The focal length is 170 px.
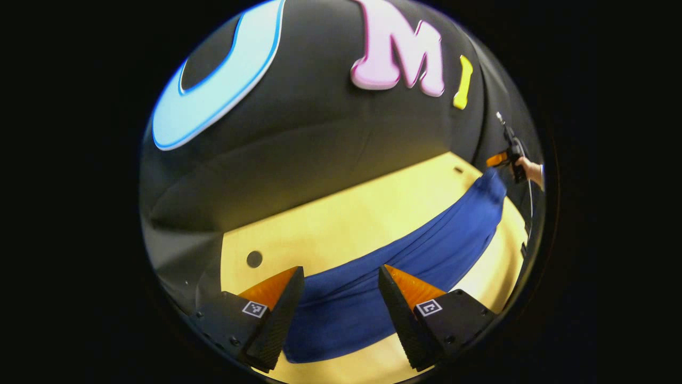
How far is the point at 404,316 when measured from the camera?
0.212ft

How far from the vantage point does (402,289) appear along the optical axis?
3.66 inches

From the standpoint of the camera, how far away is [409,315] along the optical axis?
2.46 inches

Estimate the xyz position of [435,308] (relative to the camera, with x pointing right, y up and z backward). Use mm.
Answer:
(49, -67, -58)

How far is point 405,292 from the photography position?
89 mm

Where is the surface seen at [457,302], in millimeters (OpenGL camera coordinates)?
(64, -67, -57)

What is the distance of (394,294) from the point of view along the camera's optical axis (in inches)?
3.52

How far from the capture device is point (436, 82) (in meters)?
0.238

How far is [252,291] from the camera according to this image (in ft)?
0.281

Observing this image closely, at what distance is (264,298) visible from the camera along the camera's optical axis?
3.11 inches

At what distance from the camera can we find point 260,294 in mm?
83
